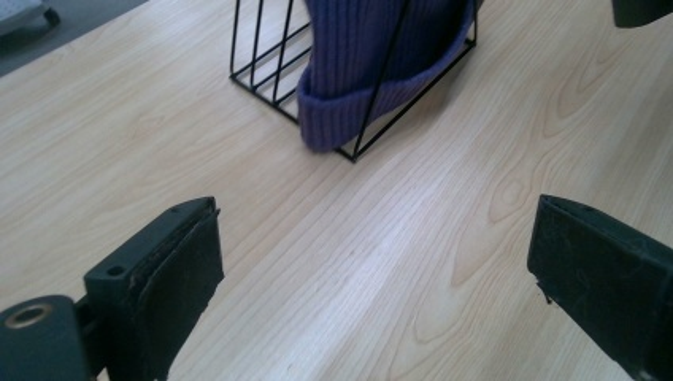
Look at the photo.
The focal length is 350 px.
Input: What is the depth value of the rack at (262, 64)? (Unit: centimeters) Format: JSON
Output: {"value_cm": 34.6}
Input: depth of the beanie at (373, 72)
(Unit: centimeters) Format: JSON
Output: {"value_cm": 24.6}
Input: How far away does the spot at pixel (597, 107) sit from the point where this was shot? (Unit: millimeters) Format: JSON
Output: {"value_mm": 295}
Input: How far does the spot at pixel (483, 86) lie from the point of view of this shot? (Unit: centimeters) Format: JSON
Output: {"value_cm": 31.5}
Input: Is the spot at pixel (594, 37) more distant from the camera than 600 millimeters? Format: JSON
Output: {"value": false}
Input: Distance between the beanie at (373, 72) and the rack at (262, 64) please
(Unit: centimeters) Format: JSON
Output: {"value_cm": 14.8}
